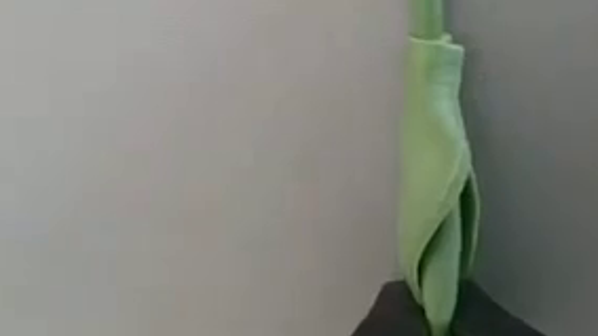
distance from camera to the spot at 231,286? In millimetres, please.
Answer:
108 millimeters.
What's the depth of the spot at 520,68 in this frame? In millimetres, please.
Answer:
93 millimeters.
What is the distance between the camera and the spot at 229,161? In millimetres, please.
Answer:
102 millimeters.
How far off is the spot at 155,250 from whoever took this picture? In millimetres, please.
Answer:
109 millimeters.
Camera-to-spot at 495,237 range? In millimetres, please.
Answer:
103 millimeters.
What's the distance from my viewpoint to the spot at 60,271? In millimetres, please.
Answer:
113 millimeters.
